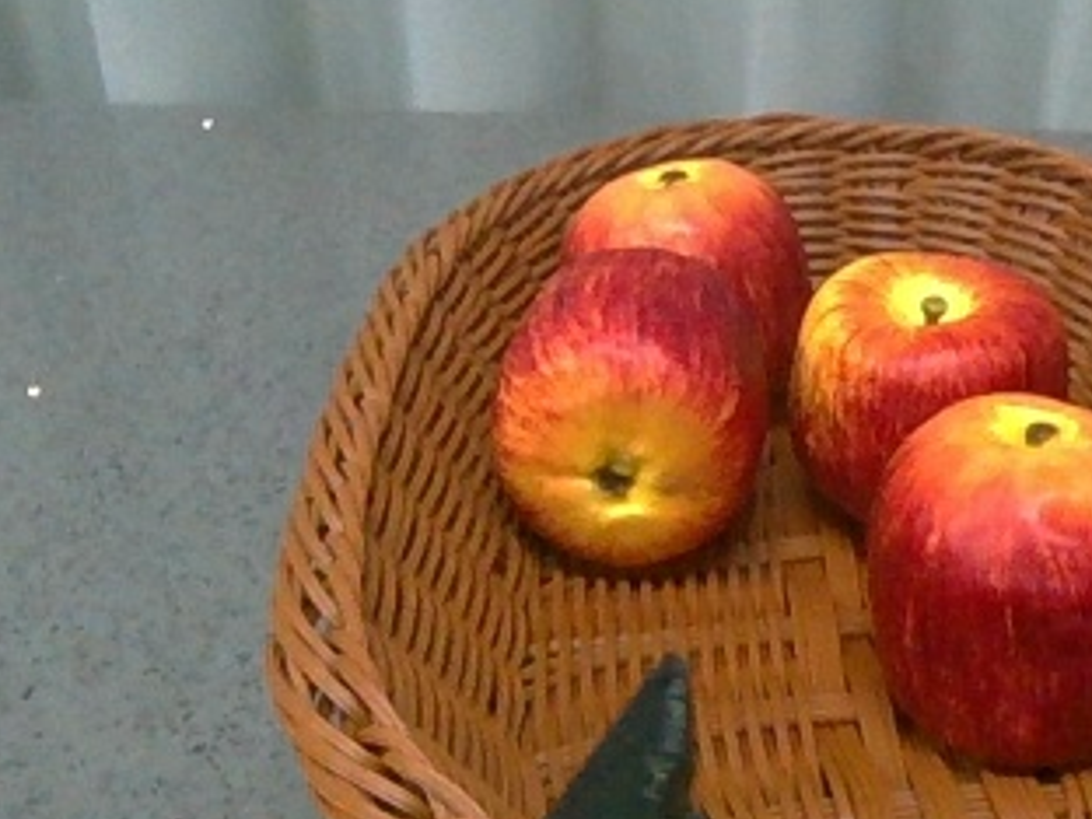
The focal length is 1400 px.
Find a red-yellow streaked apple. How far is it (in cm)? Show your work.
Location: (908, 330)
Opposite edges: (792, 428), (1035, 281)
Span in pixels = √((1035 - 792)² + (428 - 281)²) = 284 px
Actual span ≈ 6.9 cm
Depth = focal length × actual span / span in pixels = 1400 × 6.9 / 284 = 34.0 cm
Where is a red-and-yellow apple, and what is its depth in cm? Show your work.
Location: (1030, 537)
Opposite edges: (1022, 392), (1049, 765)
Span in pixels = √((1049 - 1022)² + (765 - 392)²) = 374 px
Actual span ≈ 7.5 cm
Depth = focal length × actual span / span in pixels = 1400 × 7.5 / 374 = 28.1 cm
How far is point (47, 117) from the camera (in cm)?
65.6
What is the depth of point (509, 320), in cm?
39.4
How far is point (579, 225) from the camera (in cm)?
38.0
